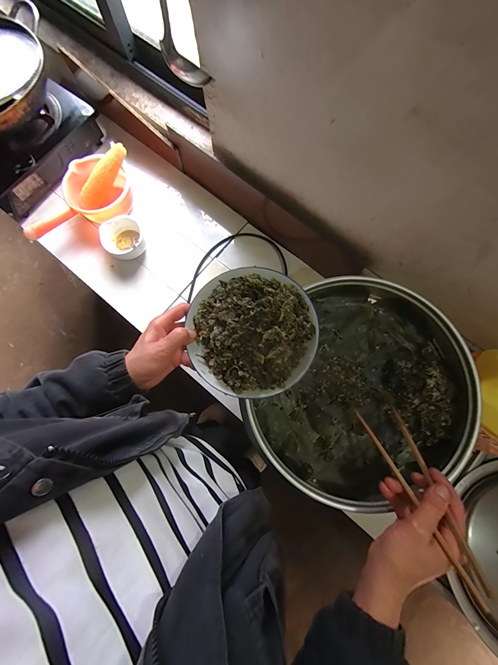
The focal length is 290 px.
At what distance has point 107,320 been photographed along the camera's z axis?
4.893 ft

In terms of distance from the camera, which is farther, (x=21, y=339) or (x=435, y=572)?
(x=21, y=339)

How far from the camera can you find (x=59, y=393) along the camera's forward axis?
354 mm

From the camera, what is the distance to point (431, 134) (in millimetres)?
362

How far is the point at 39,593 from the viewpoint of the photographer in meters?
0.173

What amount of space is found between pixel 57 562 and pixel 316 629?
31.0 cm

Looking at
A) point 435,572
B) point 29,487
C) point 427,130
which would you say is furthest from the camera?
point 427,130

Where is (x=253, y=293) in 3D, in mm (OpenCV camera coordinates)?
(6, -52, 380)

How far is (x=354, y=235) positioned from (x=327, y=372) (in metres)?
0.303

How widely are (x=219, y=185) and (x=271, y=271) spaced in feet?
1.916

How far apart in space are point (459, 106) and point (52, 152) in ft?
2.990

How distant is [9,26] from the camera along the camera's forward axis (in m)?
0.671

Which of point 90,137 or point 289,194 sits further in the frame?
point 90,137

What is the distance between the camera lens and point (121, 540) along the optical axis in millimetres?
218

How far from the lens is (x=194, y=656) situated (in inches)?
6.98

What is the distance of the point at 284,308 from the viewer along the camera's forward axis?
364 mm

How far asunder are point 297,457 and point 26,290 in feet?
5.384

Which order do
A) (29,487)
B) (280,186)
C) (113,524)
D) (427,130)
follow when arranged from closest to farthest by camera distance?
(29,487)
(113,524)
(427,130)
(280,186)

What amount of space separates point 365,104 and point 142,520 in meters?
0.543

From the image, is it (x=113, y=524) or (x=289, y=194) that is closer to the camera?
(x=113, y=524)

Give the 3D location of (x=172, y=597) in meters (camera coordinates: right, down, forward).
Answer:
(-0.056, 0.192, 0.207)

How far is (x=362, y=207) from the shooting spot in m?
0.524

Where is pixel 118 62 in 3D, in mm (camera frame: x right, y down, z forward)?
(-348, -718, 764)
